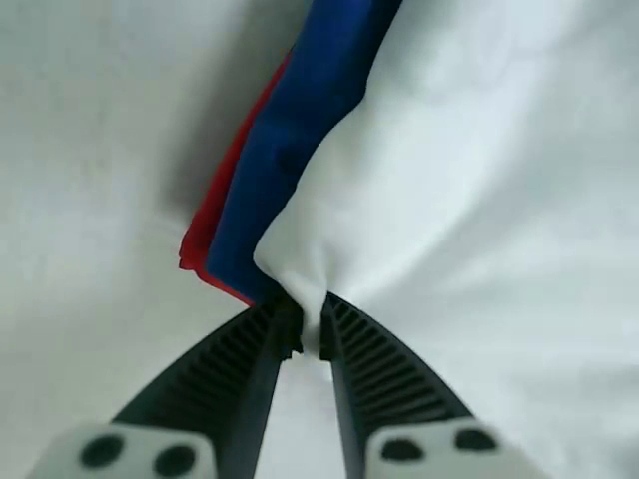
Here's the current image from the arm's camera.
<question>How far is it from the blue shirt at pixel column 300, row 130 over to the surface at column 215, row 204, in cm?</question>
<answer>A straight line from the blue shirt at pixel column 300, row 130 to the surface at column 215, row 204 would be 3.4 centimetres long.</answer>
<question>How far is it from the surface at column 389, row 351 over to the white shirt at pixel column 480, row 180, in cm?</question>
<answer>A straight line from the surface at column 389, row 351 to the white shirt at pixel column 480, row 180 would be 9.1 centimetres long.</answer>
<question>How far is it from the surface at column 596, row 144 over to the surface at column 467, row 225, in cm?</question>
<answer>A straight line from the surface at column 596, row 144 to the surface at column 467, row 225 would be 6.2 centimetres long.</answer>
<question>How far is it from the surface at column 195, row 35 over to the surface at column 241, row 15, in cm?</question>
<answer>A straight line from the surface at column 195, row 35 to the surface at column 241, row 15 would be 1.7 centimetres long.</answer>
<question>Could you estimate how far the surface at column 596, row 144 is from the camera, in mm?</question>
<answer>Looking through the camera, the surface at column 596, row 144 is about 177 millimetres away.</answer>
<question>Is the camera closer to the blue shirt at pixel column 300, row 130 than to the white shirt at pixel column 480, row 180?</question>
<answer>Yes</answer>
